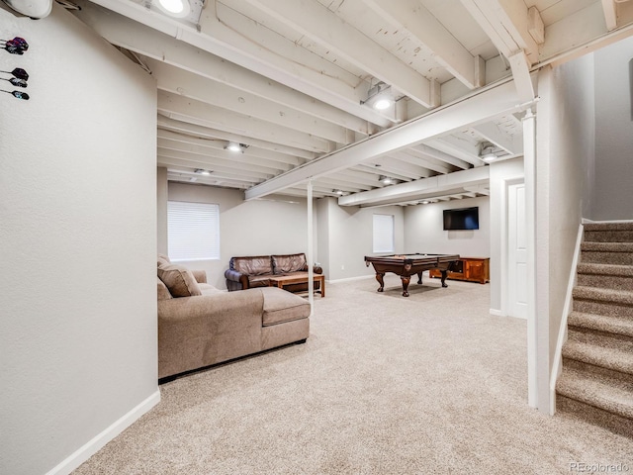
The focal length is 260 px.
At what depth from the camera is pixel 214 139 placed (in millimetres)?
3297

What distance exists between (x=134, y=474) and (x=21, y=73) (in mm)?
1915

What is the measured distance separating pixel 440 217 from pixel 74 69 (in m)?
8.47

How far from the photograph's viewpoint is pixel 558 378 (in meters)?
1.83

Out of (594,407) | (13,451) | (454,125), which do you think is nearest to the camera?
(13,451)

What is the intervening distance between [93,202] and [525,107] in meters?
2.80

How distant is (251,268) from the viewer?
601 centimetres

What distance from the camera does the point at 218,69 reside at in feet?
6.19

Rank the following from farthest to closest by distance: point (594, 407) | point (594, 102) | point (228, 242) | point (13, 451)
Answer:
point (228, 242), point (594, 102), point (594, 407), point (13, 451)

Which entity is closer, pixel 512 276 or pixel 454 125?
pixel 454 125

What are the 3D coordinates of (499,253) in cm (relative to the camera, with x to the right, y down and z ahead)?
(281, 25, 397)

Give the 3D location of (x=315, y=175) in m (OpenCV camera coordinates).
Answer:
(-0.02, -0.92, 3.85)

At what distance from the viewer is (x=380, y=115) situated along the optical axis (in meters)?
2.45

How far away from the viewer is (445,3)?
1.50 meters

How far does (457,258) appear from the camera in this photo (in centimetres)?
605

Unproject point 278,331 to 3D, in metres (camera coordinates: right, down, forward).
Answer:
(-0.40, 0.97, 2.70)

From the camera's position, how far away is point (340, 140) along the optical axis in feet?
10.3

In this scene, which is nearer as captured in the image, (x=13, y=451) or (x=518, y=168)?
(x=13, y=451)

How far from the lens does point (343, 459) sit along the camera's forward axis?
54.2 inches

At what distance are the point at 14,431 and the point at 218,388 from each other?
114 centimetres

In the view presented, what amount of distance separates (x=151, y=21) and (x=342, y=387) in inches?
106

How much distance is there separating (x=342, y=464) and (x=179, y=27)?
8.17ft

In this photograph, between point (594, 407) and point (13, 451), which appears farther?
point (594, 407)
